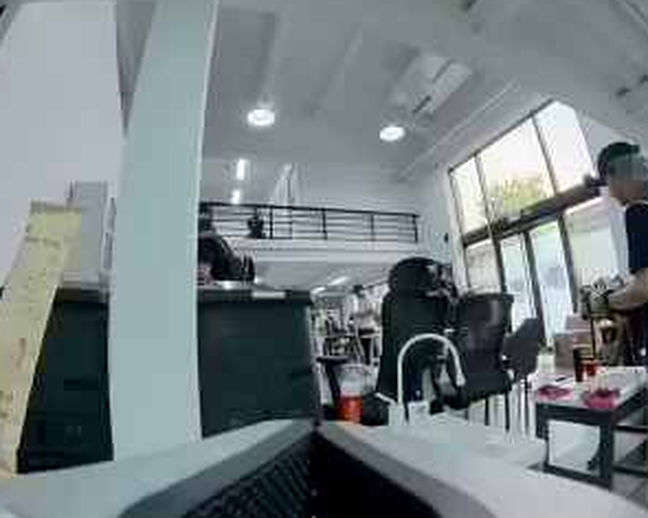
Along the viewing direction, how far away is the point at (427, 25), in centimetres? 143.6
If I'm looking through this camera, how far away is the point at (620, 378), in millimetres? 1188
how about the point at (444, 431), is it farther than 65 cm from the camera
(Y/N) Y
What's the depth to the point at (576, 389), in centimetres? 121.5
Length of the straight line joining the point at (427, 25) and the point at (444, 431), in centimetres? 181.0
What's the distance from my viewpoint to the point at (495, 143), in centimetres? 568.9
